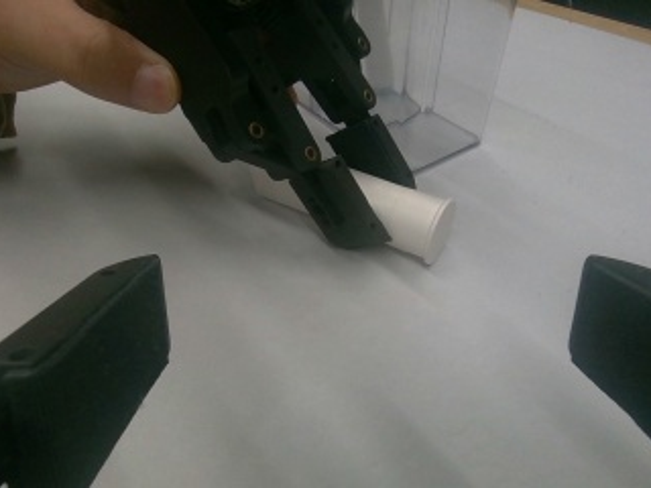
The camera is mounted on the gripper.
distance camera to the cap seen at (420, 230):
16.9 centimetres.
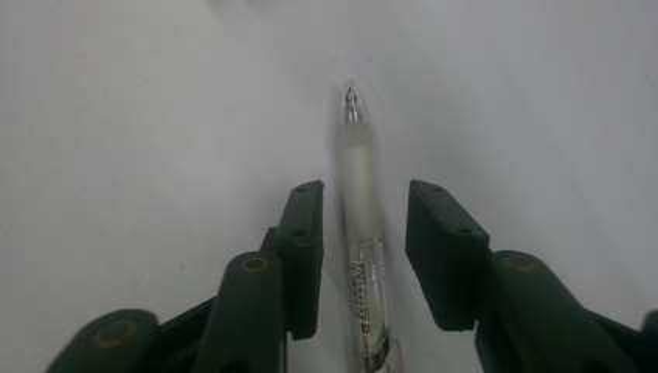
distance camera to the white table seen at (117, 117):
11.5 centimetres.
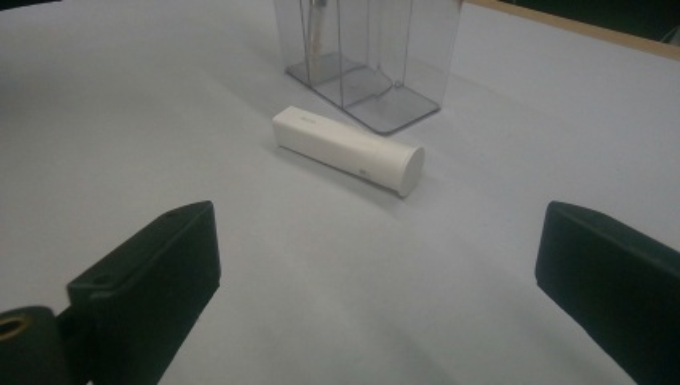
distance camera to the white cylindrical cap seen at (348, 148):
18.2 centimetres.
